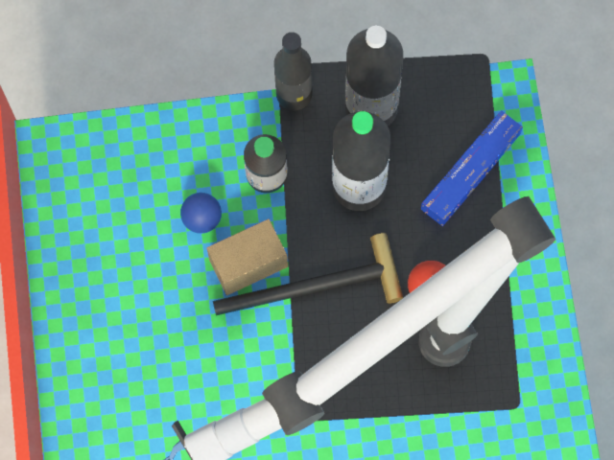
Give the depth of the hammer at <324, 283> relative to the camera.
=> Estimated at 304 cm.
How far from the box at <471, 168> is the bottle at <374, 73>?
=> Estimated: 28 cm.
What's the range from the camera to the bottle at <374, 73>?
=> It's roughly 291 cm from the lens.
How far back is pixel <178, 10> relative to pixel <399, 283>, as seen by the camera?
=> by 80 cm
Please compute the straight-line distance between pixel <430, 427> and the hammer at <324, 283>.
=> Roughly 28 cm.
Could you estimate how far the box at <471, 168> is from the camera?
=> 308 cm.
